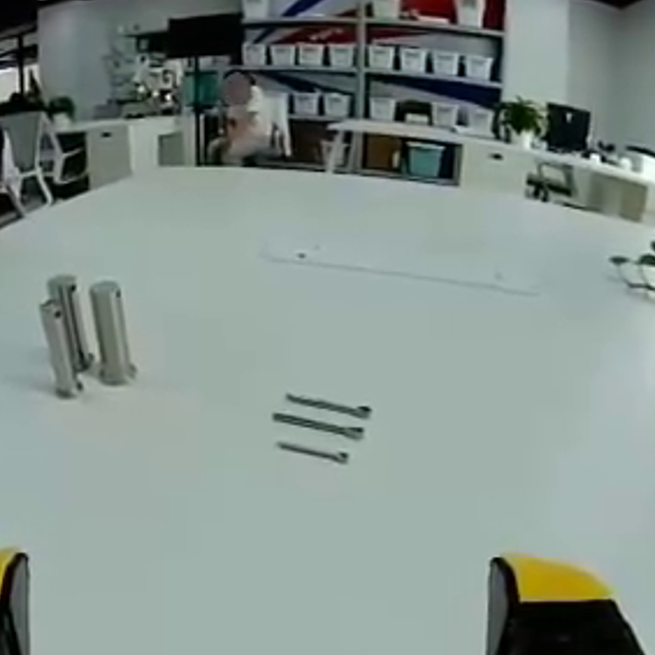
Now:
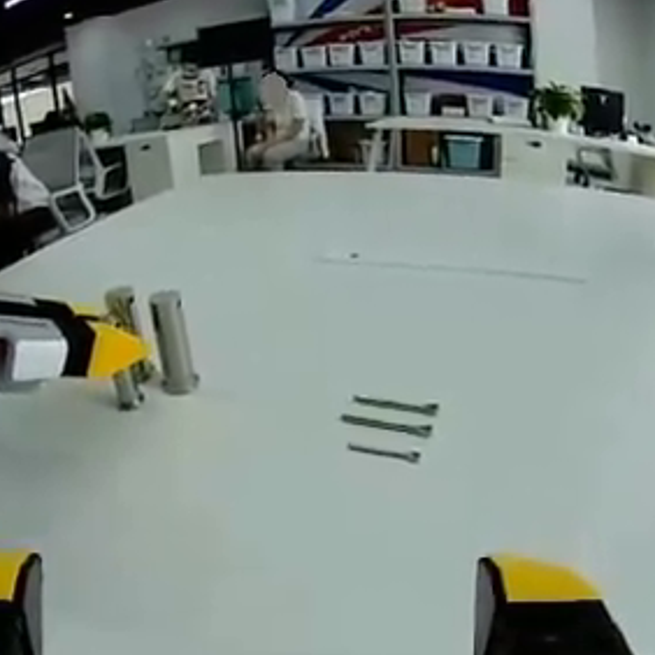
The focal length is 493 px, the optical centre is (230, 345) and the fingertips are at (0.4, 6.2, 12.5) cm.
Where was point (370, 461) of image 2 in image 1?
[300, 461]
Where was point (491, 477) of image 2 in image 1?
[422, 482]
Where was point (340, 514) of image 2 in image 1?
[266, 512]
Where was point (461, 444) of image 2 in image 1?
[392, 448]
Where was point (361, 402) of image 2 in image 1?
[294, 401]
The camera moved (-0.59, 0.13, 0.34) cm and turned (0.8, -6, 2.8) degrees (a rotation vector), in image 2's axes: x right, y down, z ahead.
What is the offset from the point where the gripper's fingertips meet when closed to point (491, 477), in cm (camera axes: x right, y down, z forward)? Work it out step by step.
Match in image 1: (422, 482)
Lens distortion: too large to triangulate
Depth by eye: about 21.5 cm
Right of the camera: about 13.0 cm
Down from the camera: about 6.6 cm
Offset = (right, down, depth) - fingertips = (13.0, 6.6, 21.5) - (0.4, 6.2, 12.5) = (12.6, 0.4, 9.0) cm
Between the fingers? no
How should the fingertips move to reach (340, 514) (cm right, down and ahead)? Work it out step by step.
Match in image 1: (266, 512)
Lens distortion: too large to triangulate
Depth by eye: about 21.1 cm
Right of the camera: about 5.0 cm
Down from the camera: about 7.7 cm
Offset = (right, down, depth) - fingertips = (5.0, 7.7, 21.1) - (0.4, 6.2, 12.5) = (4.6, 1.5, 8.6) cm
Between the fingers? no
